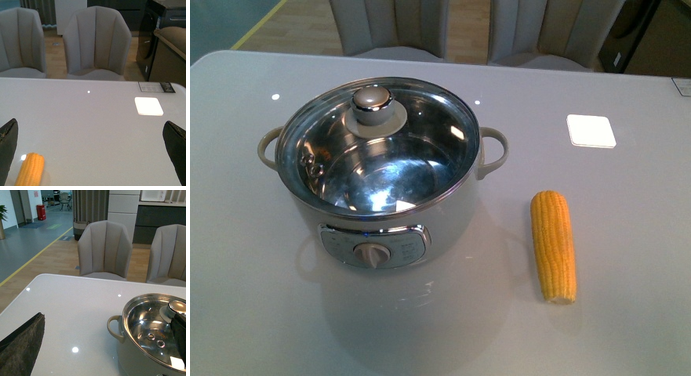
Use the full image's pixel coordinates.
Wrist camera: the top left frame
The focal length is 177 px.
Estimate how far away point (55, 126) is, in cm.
57.2
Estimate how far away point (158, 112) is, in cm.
62.5
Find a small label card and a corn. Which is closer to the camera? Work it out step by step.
Small label card: pixel (156, 87), depth ~ 75.2 cm
Corn: pixel (29, 173), depth ~ 37.3 cm
Compare the depths: 37.3 < 75.2
Closer: corn
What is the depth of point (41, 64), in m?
1.328
